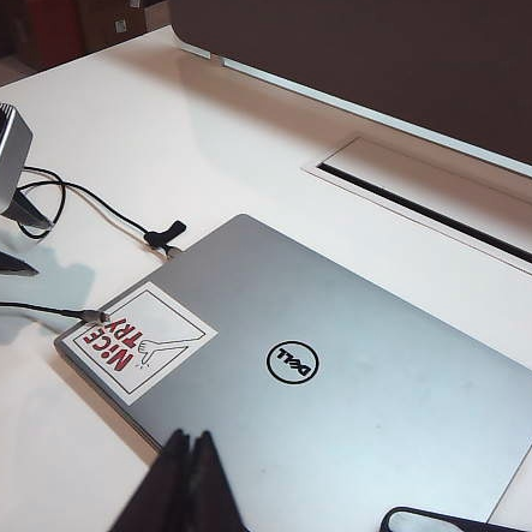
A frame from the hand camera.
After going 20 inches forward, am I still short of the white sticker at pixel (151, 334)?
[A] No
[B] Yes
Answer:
[A] No
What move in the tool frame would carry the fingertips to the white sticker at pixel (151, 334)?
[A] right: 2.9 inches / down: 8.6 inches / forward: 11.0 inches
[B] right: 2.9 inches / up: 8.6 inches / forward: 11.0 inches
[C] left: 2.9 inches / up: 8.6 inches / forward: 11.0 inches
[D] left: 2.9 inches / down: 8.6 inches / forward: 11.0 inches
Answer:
[D] left: 2.9 inches / down: 8.6 inches / forward: 11.0 inches
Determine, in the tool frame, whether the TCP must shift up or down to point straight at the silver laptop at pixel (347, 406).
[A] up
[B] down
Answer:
[B] down
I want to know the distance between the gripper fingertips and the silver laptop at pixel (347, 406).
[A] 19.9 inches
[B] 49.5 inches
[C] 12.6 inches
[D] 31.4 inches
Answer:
[C] 12.6 inches
